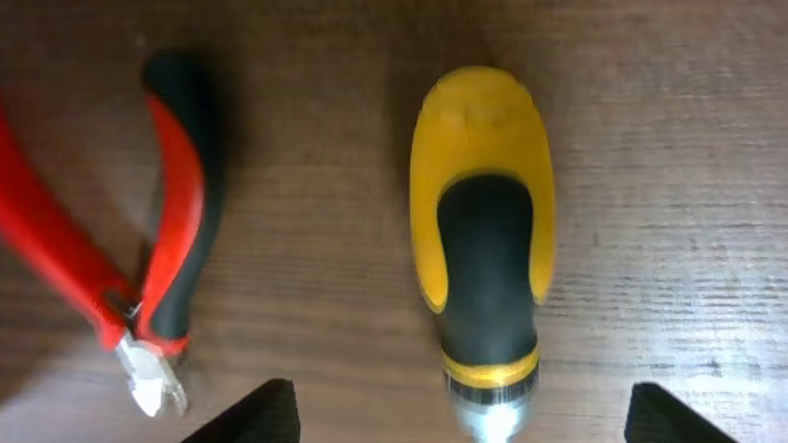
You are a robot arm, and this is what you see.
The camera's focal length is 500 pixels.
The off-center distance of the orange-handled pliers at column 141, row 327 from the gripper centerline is 9cm to the left.
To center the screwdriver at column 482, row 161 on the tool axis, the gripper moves 0cm to the right and 4cm up.
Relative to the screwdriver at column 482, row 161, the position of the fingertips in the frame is lower.
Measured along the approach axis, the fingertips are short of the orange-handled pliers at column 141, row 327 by 4cm.
